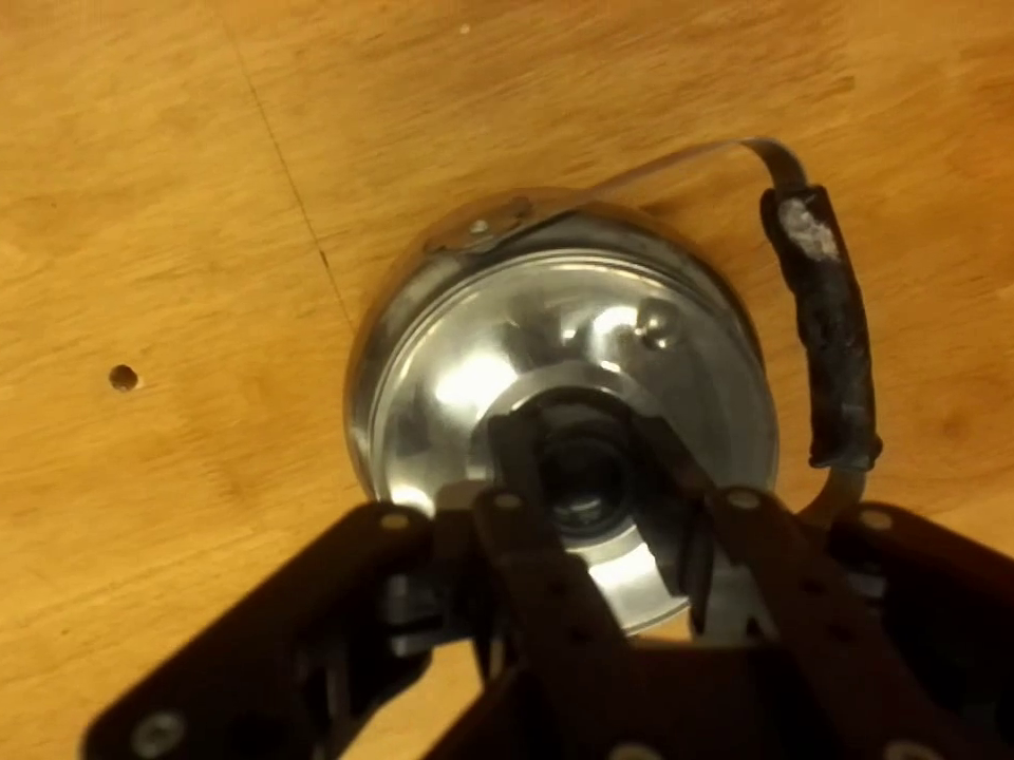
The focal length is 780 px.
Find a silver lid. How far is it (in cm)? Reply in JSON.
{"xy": [590, 307], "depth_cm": 17.7}
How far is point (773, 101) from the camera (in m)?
0.232
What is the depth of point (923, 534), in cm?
11.7
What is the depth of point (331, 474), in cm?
27.4
